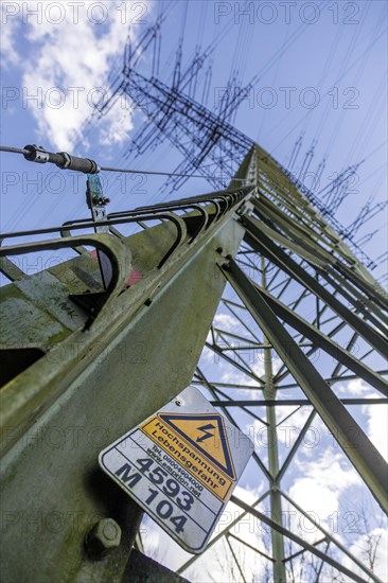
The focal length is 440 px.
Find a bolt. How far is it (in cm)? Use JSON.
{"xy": [103, 539], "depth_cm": 56.4}
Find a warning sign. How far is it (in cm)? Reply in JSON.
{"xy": [180, 465], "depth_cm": 69.4}
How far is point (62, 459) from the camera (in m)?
0.619
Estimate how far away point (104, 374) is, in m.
0.745
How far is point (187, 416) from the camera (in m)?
0.776
